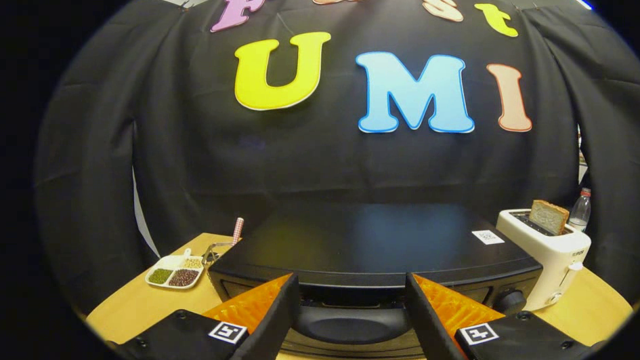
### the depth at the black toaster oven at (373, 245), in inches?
8.0 in

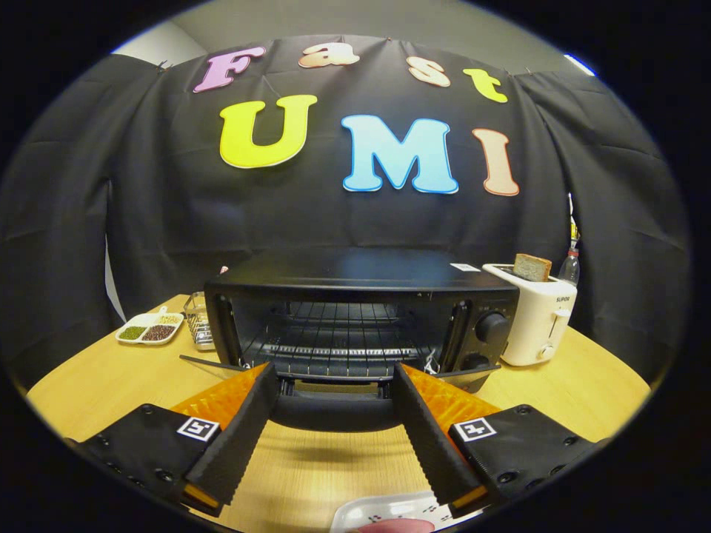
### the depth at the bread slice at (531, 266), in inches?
14.2 in

